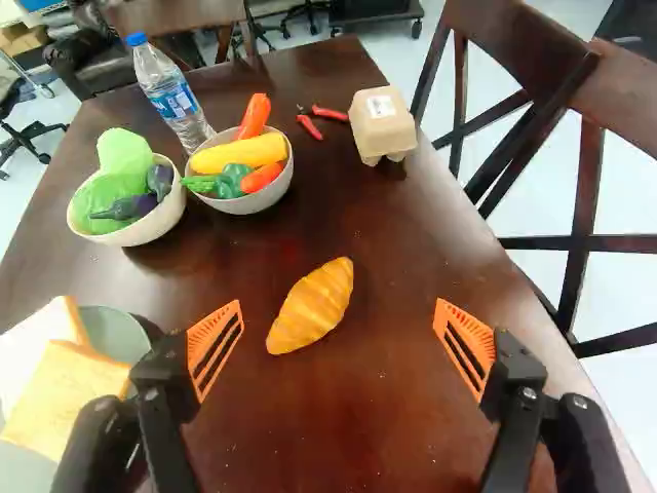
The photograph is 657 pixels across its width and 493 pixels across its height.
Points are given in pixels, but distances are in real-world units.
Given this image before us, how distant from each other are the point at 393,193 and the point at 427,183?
0.193 ft

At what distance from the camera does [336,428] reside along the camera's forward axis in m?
0.255

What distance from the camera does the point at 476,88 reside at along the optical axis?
5.111 ft

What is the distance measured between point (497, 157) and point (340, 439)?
20.23 inches

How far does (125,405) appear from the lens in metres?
0.106

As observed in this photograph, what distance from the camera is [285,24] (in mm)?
2447

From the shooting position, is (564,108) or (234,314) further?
(564,108)

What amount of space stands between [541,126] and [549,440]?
0.468m

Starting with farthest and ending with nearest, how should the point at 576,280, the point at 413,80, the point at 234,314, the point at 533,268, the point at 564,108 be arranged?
1. the point at 413,80
2. the point at 533,268
3. the point at 576,280
4. the point at 564,108
5. the point at 234,314

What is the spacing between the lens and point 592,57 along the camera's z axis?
0.299 m

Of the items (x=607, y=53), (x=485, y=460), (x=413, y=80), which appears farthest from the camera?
(x=413, y=80)

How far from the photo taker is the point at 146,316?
1.098 ft

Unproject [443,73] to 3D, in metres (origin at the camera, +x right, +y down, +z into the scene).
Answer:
(0.765, -1.348, 1.765)

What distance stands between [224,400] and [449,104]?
1.937 metres

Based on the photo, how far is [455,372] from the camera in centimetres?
27.0

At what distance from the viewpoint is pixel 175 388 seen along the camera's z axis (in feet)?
0.355

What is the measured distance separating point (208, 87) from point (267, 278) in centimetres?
57.9

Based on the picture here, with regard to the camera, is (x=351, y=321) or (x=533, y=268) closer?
(x=351, y=321)

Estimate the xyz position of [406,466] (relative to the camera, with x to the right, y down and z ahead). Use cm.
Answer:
(6.5, 20.3, 23.5)

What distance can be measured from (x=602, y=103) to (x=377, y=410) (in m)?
0.497

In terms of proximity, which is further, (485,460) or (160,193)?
(160,193)

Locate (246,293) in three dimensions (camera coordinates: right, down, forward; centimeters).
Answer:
(-12.8, 4.9, 34.0)

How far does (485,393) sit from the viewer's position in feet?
0.392
